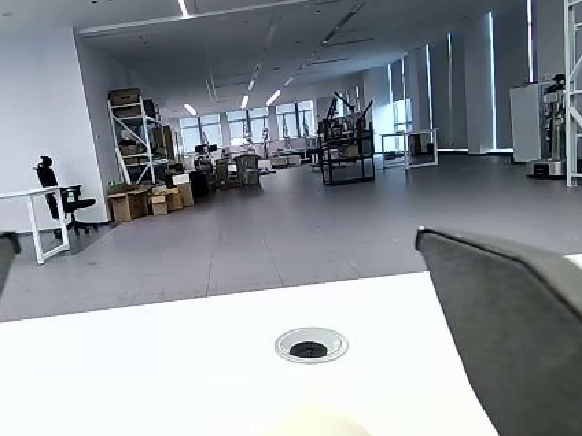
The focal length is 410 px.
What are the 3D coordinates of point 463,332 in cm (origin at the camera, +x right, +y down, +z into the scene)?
(3.3, 2.3, 8.5)

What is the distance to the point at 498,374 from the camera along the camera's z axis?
74mm

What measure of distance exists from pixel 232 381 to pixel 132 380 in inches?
3.57

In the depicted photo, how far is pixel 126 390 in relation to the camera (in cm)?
32.9

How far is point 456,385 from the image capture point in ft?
1.02

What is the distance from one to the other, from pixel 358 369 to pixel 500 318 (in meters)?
0.29

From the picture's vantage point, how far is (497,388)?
0.07 metres

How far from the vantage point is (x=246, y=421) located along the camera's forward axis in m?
0.28

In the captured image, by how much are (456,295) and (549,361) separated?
24mm

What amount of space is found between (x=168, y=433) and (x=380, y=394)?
15.3cm

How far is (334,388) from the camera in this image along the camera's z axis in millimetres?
316

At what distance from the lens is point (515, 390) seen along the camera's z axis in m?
0.07

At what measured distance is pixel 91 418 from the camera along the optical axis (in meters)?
0.29

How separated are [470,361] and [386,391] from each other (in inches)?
9.81

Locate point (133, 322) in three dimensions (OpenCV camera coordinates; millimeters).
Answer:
(-190, 127, 481)

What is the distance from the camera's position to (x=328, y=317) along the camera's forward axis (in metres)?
0.45

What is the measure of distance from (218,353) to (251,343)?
1.36 inches

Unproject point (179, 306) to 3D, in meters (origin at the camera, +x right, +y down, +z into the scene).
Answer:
(-0.148, 0.117, 0.532)
